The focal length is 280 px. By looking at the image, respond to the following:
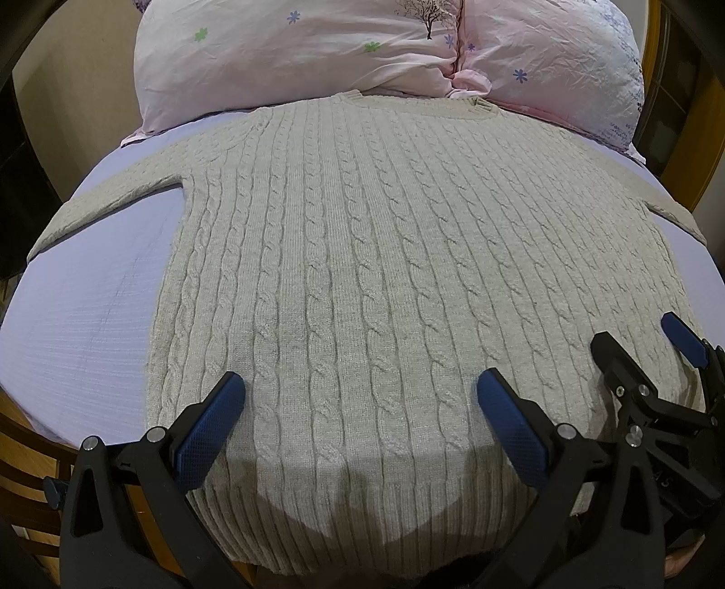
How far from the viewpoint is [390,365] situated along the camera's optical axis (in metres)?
0.111

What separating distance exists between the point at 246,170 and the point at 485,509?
0.258 m

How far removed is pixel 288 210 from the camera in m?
0.164

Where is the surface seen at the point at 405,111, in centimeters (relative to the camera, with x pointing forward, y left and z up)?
(26.8, -5.1, 21.0)

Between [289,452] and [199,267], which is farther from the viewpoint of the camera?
[199,267]

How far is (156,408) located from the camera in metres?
0.095

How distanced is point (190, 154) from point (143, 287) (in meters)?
0.173

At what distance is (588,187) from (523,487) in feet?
0.933

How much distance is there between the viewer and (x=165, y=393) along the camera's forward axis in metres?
0.099

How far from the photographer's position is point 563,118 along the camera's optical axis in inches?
12.34

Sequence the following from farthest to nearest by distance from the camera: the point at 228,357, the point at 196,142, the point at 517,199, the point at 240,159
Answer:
1. the point at 196,142
2. the point at 240,159
3. the point at 517,199
4. the point at 228,357

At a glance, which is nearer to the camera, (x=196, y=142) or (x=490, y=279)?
(x=490, y=279)

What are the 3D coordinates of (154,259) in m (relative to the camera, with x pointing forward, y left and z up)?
(0.150, 0.139, 0.024)

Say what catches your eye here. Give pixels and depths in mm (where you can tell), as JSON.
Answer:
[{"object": "bed", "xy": [91, 326]}, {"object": "sweater", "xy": [385, 272], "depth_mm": 137}]

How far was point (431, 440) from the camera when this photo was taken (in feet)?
0.308

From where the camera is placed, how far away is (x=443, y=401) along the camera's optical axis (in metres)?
0.103

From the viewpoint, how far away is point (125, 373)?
10.6 cm

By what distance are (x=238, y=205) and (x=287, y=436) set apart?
145mm
